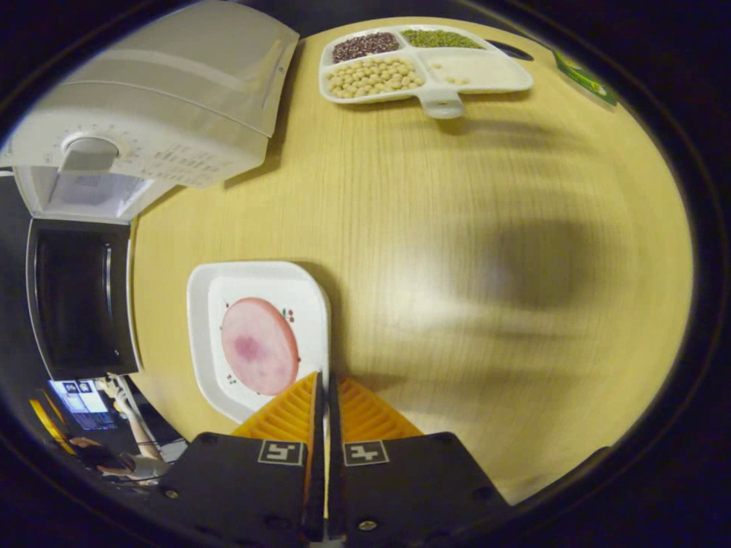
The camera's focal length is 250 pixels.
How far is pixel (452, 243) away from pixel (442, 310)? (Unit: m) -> 0.039 m.
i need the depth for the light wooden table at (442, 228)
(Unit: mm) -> 119 mm.
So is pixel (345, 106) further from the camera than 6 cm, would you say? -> Yes.
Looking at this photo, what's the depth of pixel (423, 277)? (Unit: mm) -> 123 mm.
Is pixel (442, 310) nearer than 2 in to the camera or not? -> No.
